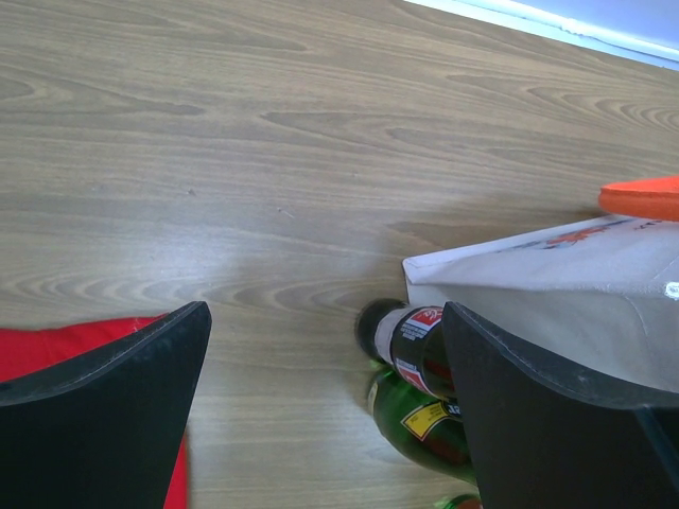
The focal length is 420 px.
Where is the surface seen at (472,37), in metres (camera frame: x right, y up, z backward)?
(0.140, 0.238, -0.441)

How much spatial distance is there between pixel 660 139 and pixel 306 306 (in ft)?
1.555

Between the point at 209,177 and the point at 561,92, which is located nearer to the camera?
the point at 209,177

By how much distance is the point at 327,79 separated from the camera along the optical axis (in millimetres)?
401

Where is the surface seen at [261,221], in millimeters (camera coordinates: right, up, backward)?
(-74, 35, -381)

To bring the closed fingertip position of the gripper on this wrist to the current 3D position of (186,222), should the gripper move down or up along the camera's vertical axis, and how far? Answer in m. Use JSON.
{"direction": "up", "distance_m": 0.052}

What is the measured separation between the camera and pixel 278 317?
38.1 centimetres

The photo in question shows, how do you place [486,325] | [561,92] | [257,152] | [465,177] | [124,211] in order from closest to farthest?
[486,325]
[124,211]
[257,152]
[465,177]
[561,92]

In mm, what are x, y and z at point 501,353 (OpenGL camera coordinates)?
(37, -22, -95)

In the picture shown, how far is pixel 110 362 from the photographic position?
0.090m

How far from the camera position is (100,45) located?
1.159 feet

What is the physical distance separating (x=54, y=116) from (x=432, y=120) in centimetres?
34.4

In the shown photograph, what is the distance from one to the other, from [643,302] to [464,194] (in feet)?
0.884

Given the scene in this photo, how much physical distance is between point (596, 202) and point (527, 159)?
0.100 metres

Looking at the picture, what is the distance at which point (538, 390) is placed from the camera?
0.255 ft

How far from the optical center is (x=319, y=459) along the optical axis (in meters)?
0.385

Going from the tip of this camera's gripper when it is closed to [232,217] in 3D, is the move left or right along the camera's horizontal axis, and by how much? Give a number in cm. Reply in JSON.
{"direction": "left", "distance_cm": 9.2}

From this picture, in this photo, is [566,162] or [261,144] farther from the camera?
[566,162]

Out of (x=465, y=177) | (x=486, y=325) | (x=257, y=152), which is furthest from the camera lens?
(x=465, y=177)

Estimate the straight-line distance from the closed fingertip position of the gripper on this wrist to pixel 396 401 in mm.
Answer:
208

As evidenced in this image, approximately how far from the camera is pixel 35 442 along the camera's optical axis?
0.216 ft

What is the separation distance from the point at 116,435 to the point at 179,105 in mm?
343

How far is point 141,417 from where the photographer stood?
0.100m

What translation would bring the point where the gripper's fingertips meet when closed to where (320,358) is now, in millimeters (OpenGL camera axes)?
(-14, -74, -240)

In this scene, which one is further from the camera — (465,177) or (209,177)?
(465,177)

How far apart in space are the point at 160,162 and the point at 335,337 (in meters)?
0.222

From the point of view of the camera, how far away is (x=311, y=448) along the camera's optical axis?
15.10 inches
